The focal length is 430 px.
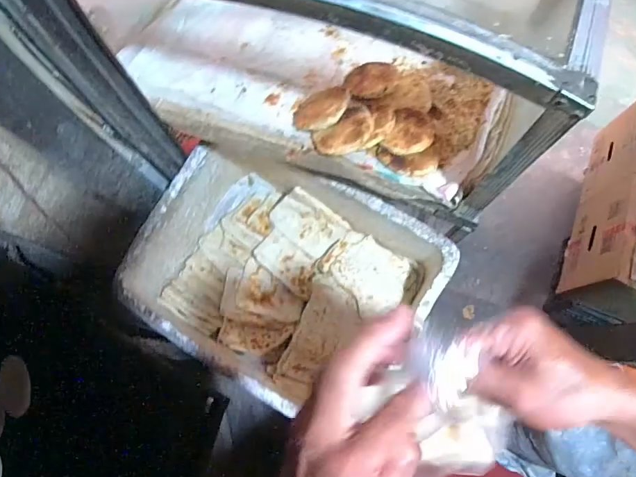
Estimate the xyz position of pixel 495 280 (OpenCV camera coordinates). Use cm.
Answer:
(60.5, 13.7, 136.7)

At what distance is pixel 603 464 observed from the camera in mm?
643

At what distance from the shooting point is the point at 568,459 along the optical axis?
26.93 inches

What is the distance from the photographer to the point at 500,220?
1.42 meters

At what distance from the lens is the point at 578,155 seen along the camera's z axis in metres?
1.41

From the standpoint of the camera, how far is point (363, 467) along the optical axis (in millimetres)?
203

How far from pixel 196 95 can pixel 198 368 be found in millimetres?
491

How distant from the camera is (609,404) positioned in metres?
0.21

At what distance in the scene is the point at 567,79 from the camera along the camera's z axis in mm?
332

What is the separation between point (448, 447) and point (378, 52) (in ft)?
2.33

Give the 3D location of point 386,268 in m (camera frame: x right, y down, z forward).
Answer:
(0.145, 0.063, 0.898)

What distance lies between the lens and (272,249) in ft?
3.04

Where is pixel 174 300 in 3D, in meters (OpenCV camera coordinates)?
(-0.319, 0.120, 0.891)

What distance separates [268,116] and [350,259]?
0.35 meters

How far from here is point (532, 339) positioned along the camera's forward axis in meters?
0.23
